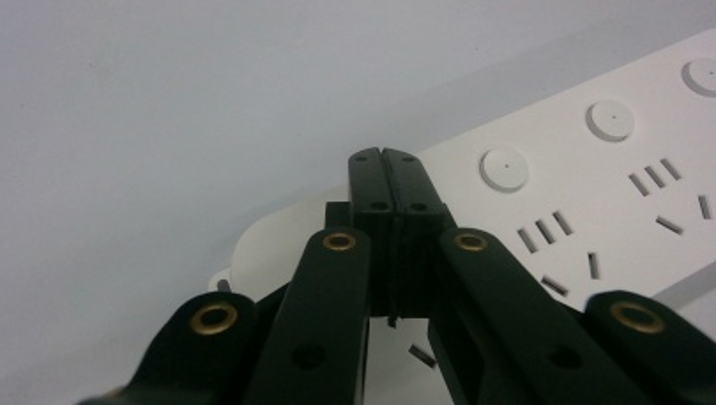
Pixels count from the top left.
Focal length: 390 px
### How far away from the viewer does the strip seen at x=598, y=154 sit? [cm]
Close to 12.6 centimeters.

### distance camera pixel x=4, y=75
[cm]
Approximately 16.9 centimeters.

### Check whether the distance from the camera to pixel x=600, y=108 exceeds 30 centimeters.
No.

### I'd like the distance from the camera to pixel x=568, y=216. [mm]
Somewhere near 117 millimeters.

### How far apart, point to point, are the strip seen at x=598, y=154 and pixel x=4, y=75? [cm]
Roughly 24.5 centimeters.

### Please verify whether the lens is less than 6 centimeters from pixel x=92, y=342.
No.

